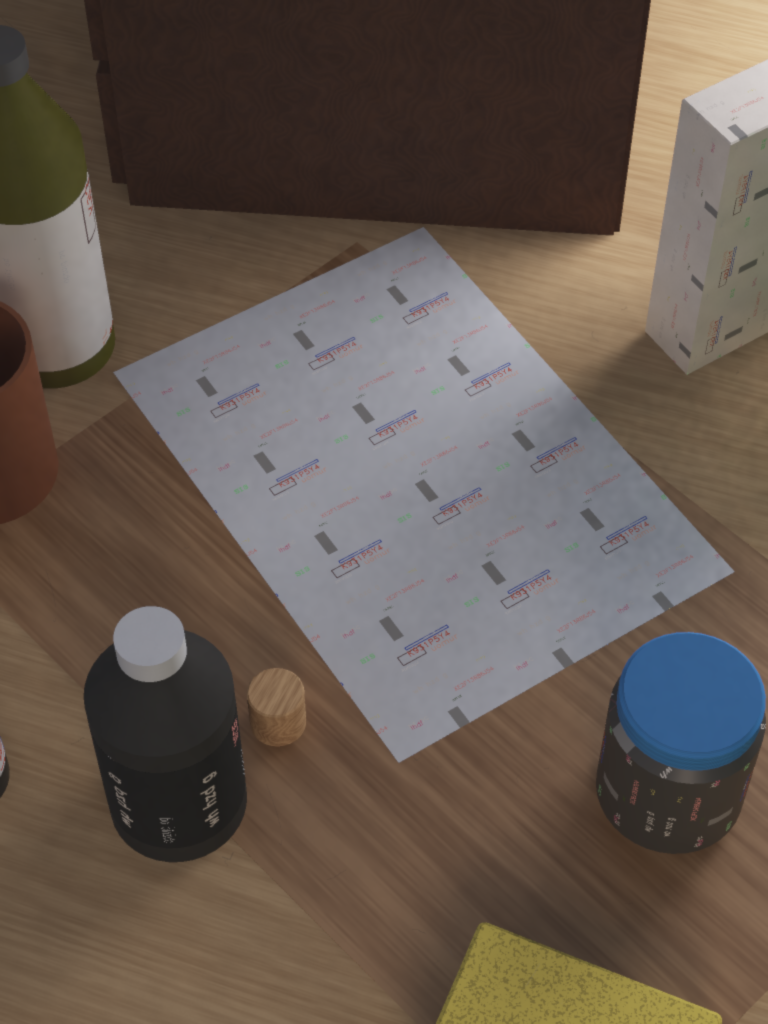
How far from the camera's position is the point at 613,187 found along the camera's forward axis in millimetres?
1148

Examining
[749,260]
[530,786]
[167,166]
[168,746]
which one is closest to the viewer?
[168,746]

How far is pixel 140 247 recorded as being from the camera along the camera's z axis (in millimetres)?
1175

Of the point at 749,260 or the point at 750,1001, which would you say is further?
the point at 749,260

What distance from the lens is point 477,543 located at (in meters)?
1.047

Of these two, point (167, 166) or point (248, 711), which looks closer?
point (248, 711)

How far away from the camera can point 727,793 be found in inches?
35.26

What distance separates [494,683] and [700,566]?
0.132 meters

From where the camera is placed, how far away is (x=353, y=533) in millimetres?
1051

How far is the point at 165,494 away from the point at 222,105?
0.755 ft

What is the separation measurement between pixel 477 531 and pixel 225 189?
0.278 metres

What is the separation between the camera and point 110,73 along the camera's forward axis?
44.31 inches

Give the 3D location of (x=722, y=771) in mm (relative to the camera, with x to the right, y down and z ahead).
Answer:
(151, 116, 879)

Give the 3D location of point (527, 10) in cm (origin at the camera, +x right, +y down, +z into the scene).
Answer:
(7.6, -26.6, 104.9)

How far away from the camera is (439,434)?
109.1 centimetres

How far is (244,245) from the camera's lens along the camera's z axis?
1176 millimetres

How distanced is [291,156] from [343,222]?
2.25 inches
